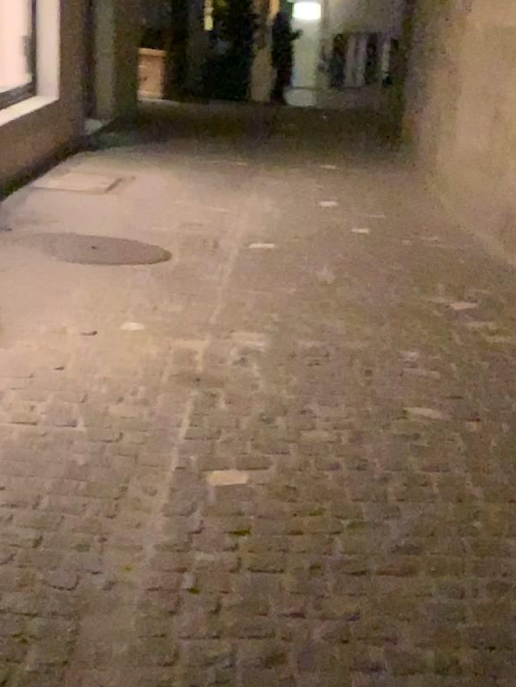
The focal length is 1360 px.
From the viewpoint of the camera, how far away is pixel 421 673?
2635mm

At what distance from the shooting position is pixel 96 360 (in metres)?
4.57

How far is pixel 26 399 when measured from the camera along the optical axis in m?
4.17

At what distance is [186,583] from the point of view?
3.00 m

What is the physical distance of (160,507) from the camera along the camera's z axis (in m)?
3.41

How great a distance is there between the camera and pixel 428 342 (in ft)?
16.2

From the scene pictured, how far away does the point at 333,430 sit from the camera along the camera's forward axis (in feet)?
13.1

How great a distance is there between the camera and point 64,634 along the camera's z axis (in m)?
2.74
